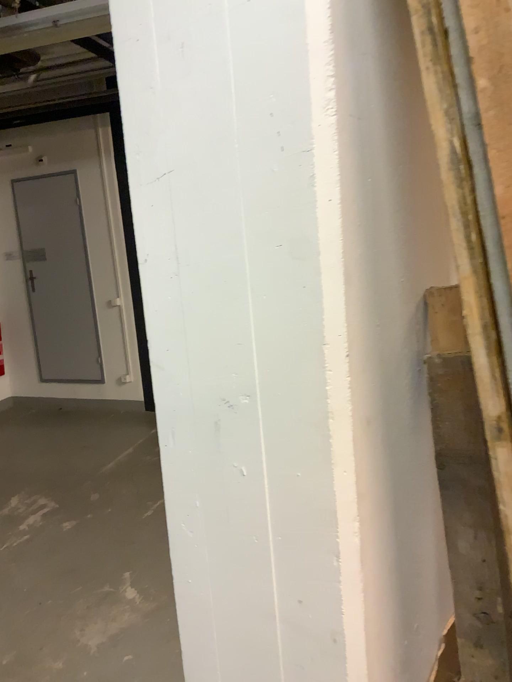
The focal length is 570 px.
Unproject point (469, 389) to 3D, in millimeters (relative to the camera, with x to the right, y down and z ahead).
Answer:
(326, 84, 865)

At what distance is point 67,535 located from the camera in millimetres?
3264

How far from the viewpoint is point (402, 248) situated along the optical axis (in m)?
0.88

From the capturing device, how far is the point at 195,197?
0.85m

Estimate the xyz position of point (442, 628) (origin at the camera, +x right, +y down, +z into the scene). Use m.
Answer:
(0.35, 0.56, 1.07)

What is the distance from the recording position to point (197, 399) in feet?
3.04

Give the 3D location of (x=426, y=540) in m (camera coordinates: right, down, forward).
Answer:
(0.31, 0.37, 1.02)

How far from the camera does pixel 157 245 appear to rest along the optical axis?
0.92 m

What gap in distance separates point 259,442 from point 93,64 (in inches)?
145

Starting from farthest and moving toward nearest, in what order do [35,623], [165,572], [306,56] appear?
[165,572], [35,623], [306,56]

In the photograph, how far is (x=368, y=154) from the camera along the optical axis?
787mm

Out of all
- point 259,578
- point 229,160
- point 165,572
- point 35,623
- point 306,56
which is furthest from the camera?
point 165,572

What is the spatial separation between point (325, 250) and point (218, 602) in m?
0.64

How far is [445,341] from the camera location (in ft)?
3.00

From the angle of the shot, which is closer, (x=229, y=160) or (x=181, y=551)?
(x=229, y=160)

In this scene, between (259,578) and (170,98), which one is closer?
(170,98)

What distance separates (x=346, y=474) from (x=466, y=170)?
419mm

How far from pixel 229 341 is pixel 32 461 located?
4.16 meters

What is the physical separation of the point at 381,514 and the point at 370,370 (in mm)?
223

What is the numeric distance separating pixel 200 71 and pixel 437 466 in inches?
28.1

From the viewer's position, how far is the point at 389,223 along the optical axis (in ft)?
2.76

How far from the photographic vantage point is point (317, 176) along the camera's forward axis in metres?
0.72
